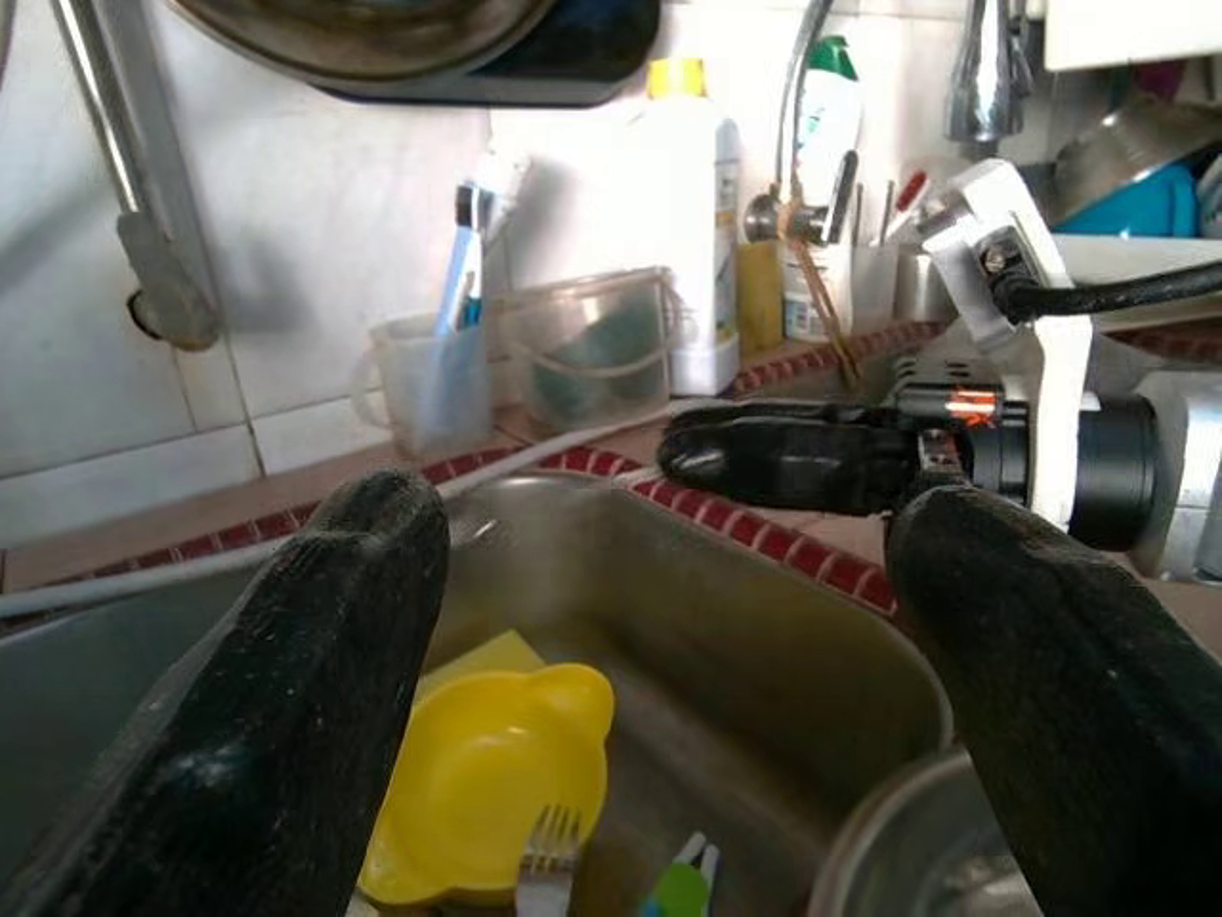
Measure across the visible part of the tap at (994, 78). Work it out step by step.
True span ≈ 5.4 cm
Edge pixels: (953, 69), (1031, 87)
Apparent span = √((1031 - 953)² + (87 - 69)²) = 80 px
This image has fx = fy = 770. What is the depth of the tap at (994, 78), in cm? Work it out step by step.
Depth = focal length × true span / apparent span = 770 × 5.4 / 80 = 52.0 cm
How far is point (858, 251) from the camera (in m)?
0.688
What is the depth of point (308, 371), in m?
0.490
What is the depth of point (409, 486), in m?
0.099
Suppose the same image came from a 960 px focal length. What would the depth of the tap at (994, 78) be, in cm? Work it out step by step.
Depth = focal length × true span / apparent span = 960 × 5.4 / 80 = 64.8 cm
